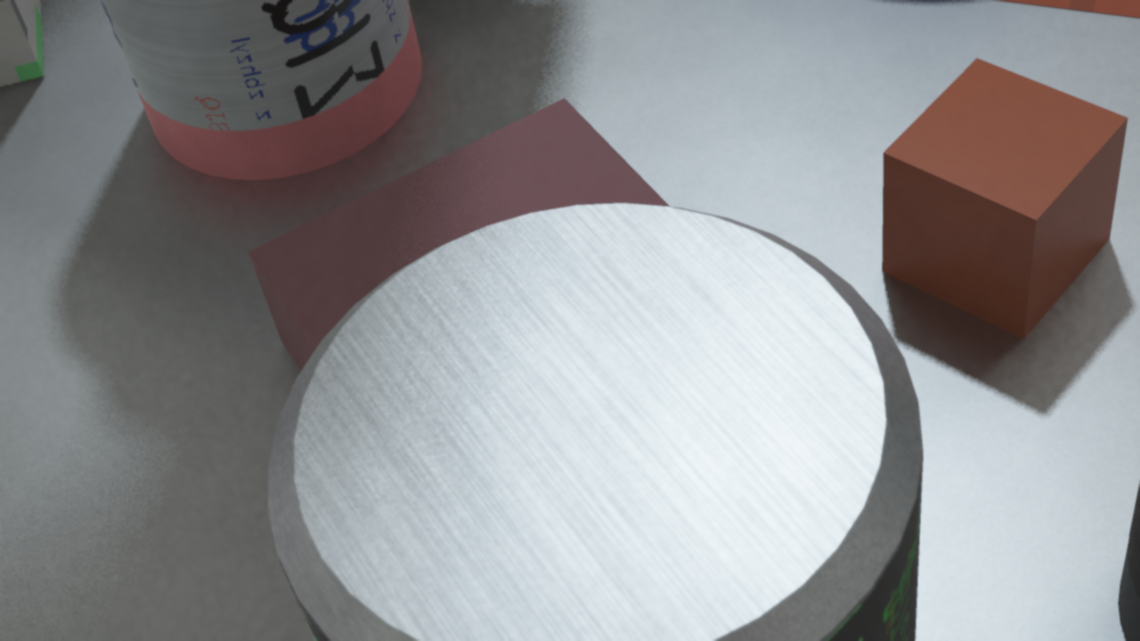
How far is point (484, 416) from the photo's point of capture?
0.195 m

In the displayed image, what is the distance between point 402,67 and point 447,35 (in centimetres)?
2.7

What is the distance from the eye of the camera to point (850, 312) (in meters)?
0.198

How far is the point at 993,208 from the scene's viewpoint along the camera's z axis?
0.316m

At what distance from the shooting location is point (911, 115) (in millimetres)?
380

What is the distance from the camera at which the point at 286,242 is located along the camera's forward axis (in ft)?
1.103

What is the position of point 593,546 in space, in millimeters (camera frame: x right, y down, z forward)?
(2, 24, 181)

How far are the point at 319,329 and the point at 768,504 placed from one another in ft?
0.506

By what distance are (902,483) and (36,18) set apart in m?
0.319

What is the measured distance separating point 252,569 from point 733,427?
6.13 inches

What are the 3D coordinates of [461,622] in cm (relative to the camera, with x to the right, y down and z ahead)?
(-1.1, 3.1, 17.7)

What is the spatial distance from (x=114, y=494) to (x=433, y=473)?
16.5cm

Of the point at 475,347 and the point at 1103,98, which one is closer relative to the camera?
the point at 475,347

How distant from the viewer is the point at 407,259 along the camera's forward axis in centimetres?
32.9

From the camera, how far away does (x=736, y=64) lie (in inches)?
15.70

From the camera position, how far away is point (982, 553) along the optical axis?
303mm

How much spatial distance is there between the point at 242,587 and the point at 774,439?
0.520ft

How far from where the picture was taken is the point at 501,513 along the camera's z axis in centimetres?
18.5

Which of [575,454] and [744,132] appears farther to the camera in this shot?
[744,132]

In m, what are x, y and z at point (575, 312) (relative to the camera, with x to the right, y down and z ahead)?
(0.001, -0.001, 0.203)
